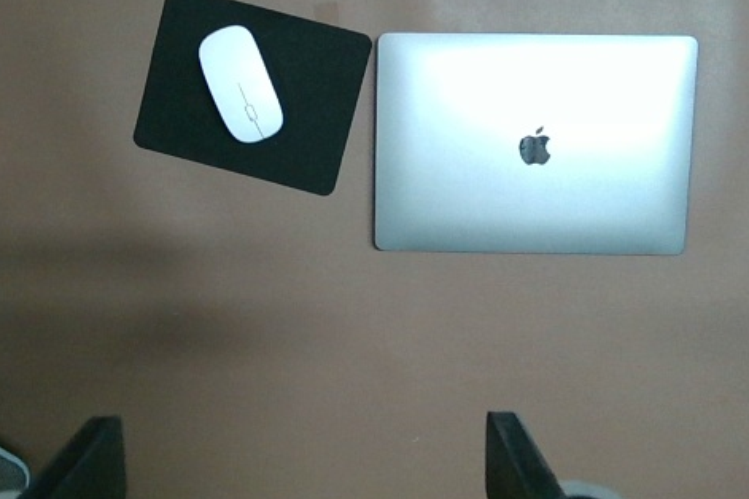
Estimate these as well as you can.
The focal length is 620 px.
- How far off is the silver-grey laptop at column 527, row 143 from whoever took this picture?
- I'd estimate 59.2 cm.
- What's the actual width across the silver-grey laptop at column 527, row 143?
- Close to 20.8 cm.
- What does the silver-grey laptop at column 527, row 143 measure lengthwise?
- 30.0 cm.
